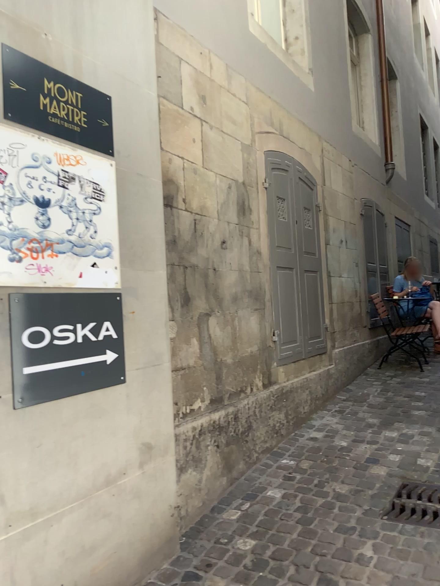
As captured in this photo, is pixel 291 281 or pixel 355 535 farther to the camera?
pixel 291 281

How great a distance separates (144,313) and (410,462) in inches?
80.5

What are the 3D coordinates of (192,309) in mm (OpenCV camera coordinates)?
(-166, 104, 2840)

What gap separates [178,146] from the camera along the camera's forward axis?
282 cm

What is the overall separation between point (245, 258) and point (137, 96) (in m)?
1.40

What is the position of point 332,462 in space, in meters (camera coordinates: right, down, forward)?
(0.74, 1.13, 3.21)

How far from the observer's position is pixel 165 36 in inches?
107

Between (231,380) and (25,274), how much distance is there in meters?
1.73

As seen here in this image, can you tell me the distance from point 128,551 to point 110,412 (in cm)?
62

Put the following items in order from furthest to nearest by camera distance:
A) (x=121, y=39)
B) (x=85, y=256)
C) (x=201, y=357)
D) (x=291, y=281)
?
(x=291, y=281) → (x=201, y=357) → (x=121, y=39) → (x=85, y=256)

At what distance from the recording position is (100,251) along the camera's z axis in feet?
6.82

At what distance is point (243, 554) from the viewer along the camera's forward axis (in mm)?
2309

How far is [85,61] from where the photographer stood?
2078mm

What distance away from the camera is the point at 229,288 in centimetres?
321

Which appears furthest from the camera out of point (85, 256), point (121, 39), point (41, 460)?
point (121, 39)

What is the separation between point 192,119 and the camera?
297 cm

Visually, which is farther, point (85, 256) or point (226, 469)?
point (226, 469)

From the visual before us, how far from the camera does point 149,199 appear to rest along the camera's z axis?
241cm

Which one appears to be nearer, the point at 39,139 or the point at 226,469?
the point at 39,139

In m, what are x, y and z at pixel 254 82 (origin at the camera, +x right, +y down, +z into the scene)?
(0.26, -1.61, 3.75)

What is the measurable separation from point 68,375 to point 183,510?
3.73 ft

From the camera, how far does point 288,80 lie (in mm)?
4430

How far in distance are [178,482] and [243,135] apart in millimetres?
2371
